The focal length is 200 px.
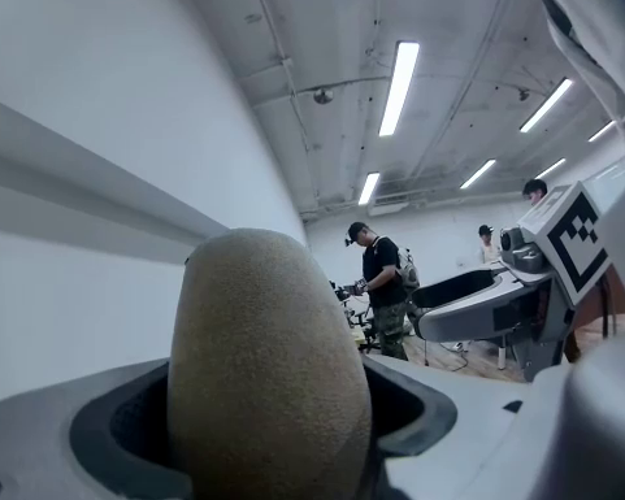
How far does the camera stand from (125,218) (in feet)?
1.320

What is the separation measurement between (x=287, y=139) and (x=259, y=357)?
2.882 meters

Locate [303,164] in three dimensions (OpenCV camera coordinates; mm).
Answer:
(-118, -1414, 3113)

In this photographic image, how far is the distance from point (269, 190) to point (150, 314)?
1591 mm

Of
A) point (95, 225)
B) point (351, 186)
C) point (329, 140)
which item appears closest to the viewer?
point (95, 225)

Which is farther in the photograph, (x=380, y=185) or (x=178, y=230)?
(x=380, y=185)

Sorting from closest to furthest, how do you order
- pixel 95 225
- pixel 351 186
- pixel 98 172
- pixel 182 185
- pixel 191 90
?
pixel 98 172
pixel 95 225
pixel 182 185
pixel 191 90
pixel 351 186

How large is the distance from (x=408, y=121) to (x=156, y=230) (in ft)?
12.066

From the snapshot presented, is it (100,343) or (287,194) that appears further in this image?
(287,194)

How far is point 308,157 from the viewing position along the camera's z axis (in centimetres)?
289.2

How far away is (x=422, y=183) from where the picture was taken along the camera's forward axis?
14.997ft

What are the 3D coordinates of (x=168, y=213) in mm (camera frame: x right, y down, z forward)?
(-457, -125, 519)

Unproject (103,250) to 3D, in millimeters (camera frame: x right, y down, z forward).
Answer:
(-515, -7, 320)

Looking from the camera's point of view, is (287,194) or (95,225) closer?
(95,225)

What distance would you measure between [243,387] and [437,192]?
5.969 metres

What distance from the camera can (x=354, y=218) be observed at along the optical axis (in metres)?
5.291

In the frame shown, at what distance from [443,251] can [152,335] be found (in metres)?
5.838

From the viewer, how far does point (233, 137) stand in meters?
1.043

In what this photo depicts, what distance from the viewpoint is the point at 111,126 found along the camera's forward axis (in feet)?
0.779

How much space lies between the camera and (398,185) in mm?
4669

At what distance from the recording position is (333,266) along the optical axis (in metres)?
5.097

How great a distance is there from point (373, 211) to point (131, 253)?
16.968 feet

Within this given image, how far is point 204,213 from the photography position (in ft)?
1.944
